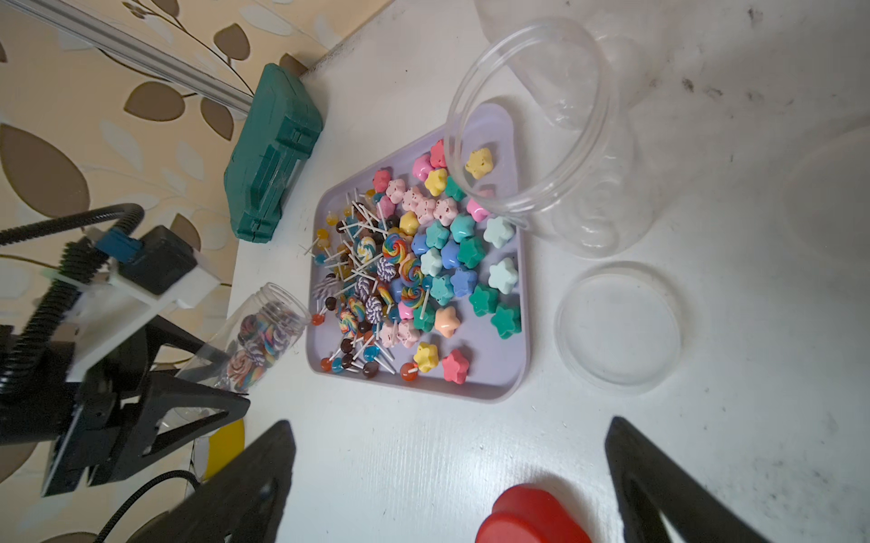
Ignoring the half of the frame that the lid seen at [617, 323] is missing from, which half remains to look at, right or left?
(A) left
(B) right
(B) right
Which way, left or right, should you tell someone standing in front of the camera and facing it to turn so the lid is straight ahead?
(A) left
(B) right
(A) left
